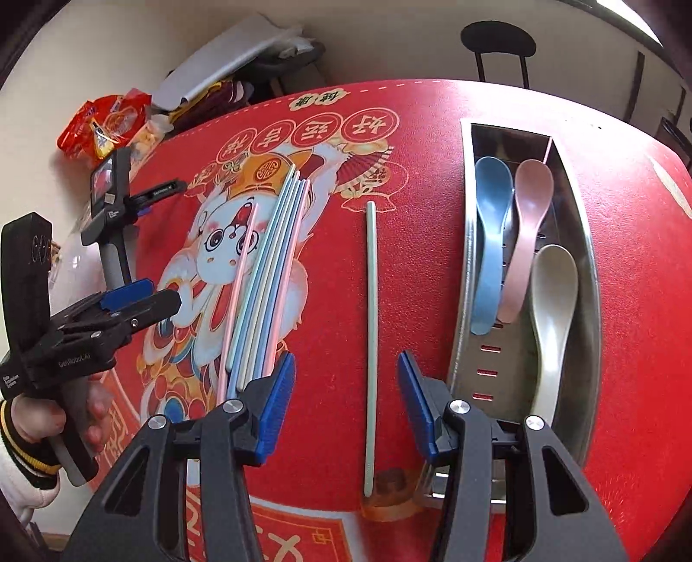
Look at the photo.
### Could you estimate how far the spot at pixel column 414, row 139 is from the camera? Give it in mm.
252 mm

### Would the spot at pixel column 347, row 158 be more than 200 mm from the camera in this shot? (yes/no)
yes

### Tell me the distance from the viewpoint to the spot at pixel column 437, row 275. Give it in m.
0.19 m

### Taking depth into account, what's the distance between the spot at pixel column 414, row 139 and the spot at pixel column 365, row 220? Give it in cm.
12 cm

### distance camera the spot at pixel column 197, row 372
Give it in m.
0.21 m

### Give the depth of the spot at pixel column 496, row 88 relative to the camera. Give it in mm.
262 mm

